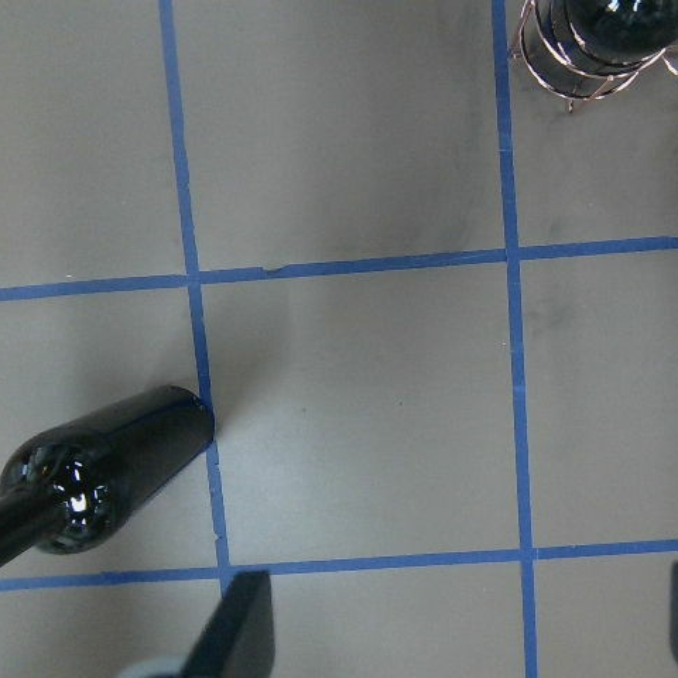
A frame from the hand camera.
The straight-line distance between the gripper tips and the bottle located at (x=78, y=479) is 0.28 metres.
